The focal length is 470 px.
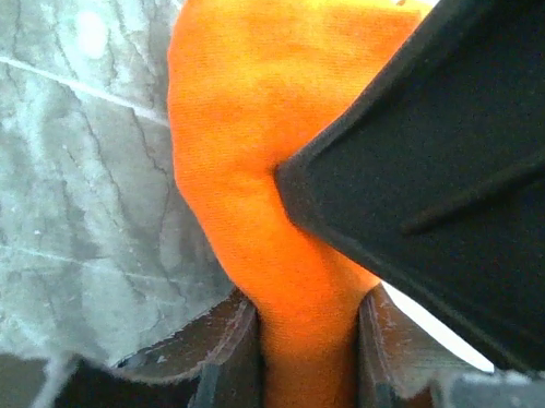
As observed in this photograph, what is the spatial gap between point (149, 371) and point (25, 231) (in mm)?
62

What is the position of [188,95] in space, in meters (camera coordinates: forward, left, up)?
(0.099, 0.017, 0.022)

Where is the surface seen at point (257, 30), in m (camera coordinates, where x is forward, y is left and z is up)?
(0.095, 0.003, 0.034)

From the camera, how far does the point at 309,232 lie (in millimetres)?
100

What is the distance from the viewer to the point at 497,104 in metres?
0.063

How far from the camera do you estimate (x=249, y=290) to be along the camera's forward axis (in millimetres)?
109

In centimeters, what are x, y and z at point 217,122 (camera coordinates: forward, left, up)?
(9.8, 1.1, 1.6)

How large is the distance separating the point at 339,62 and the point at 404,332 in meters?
0.055

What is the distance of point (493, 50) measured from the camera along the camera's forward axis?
63mm

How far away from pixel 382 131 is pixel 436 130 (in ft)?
0.034

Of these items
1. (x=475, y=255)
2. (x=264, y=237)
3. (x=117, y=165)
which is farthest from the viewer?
(x=117, y=165)

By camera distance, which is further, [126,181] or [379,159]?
[126,181]

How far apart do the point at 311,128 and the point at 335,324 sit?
0.149 ft

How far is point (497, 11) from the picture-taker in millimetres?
58

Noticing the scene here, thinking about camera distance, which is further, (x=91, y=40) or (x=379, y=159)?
(x=91, y=40)

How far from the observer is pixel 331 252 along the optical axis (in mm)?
107

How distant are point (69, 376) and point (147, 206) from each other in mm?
95

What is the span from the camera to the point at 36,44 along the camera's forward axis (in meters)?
0.111

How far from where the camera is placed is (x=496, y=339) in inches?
2.67

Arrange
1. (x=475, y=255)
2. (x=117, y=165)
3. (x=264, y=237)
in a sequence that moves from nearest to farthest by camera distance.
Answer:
(x=475, y=255) → (x=264, y=237) → (x=117, y=165)

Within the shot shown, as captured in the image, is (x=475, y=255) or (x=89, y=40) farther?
(x=89, y=40)

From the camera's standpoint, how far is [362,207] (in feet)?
0.281
